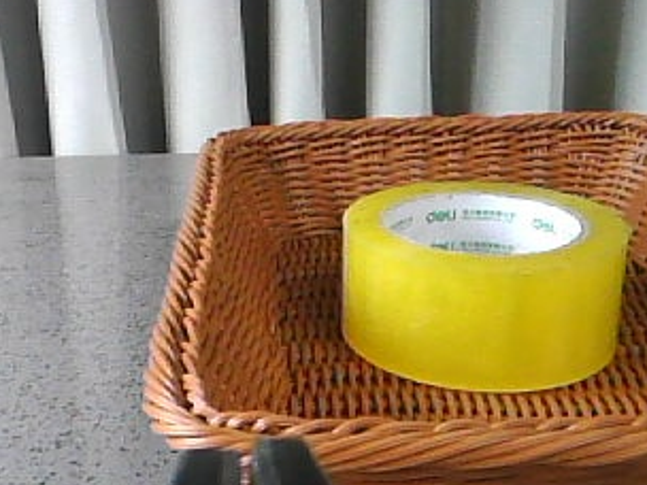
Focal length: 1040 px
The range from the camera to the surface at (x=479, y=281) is 38.0 cm.
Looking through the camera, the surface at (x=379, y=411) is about 39.3 cm away.
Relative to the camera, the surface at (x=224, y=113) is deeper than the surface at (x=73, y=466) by 39.5 cm.
